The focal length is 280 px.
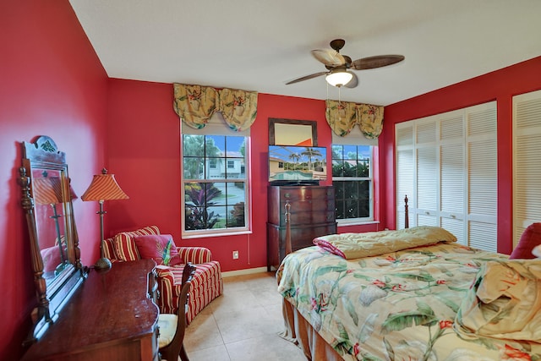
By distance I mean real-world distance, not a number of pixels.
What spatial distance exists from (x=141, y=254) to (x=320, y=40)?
269cm

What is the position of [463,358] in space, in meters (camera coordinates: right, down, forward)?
(0.70, 0.64, 1.01)

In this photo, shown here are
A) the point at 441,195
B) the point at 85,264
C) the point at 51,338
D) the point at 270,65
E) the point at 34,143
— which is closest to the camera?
the point at 51,338

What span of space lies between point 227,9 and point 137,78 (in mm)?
1894

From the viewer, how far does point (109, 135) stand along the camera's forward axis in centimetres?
338

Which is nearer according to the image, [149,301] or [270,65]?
[149,301]

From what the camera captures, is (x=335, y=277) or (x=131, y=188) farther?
(x=131, y=188)

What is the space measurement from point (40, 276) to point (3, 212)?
0.31 metres

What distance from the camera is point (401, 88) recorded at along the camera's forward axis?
3912 millimetres

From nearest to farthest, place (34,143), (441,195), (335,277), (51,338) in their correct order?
(51,338) < (34,143) < (335,277) < (441,195)

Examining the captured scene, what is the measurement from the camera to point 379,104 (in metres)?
4.76

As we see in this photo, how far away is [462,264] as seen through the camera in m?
2.00

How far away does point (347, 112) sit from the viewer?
15.0 feet

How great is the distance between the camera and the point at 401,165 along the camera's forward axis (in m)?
4.65

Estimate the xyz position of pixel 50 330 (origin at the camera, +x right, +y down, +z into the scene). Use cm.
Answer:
(-91, 62, 116)

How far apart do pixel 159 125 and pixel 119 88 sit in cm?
61

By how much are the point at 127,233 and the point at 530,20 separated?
4.09 metres

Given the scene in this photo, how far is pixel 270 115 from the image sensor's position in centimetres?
415

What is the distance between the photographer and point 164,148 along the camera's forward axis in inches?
143

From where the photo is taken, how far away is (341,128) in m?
4.56

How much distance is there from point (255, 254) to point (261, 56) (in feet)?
8.72

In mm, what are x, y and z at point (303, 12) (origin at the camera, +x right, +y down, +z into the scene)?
(241, -1247, 2082)

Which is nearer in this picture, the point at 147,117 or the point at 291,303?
the point at 291,303
